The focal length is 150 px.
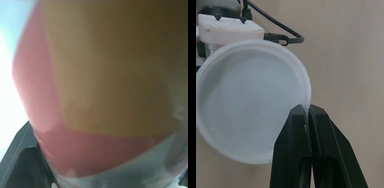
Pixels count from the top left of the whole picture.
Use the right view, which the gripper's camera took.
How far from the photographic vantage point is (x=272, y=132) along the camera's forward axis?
105mm

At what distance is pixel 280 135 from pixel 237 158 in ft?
0.14

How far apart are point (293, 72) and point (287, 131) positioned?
0.05m

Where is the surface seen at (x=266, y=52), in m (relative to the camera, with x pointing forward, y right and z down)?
(0.097, -0.015, -0.026)

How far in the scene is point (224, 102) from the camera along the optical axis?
0.10m

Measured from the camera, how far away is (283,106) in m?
0.11

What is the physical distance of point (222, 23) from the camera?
0.362 ft

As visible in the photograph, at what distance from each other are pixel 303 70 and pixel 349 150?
0.06m

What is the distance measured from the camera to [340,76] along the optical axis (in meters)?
0.33

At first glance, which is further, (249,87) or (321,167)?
(249,87)

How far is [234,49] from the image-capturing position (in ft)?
0.30

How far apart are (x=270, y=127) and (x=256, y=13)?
0.20 m

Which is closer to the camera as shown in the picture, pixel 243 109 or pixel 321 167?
pixel 321 167

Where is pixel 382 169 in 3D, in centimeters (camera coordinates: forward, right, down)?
(40.2, 25.2, 20.3)

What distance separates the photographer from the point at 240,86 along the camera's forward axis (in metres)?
0.10

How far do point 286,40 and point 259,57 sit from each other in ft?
0.20

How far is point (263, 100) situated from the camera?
0.347ft

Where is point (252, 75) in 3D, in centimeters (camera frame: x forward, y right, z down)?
(10.3, -2.5, -1.3)

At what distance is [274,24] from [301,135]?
0.740 feet

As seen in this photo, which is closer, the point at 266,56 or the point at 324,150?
the point at 324,150

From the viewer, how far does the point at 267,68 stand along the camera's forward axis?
4.06 inches
